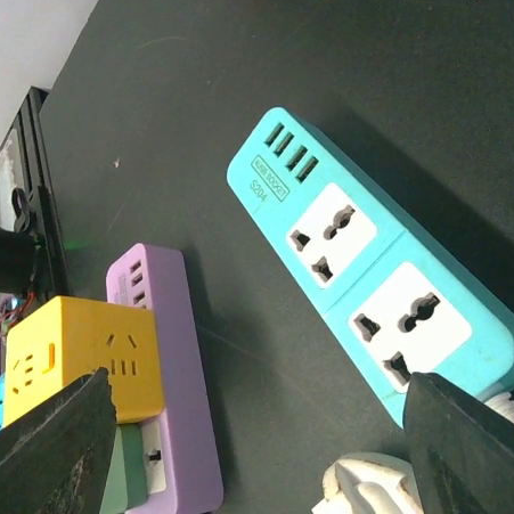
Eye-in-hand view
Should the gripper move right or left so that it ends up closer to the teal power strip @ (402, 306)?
Right.
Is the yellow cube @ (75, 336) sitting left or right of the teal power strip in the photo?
Left.
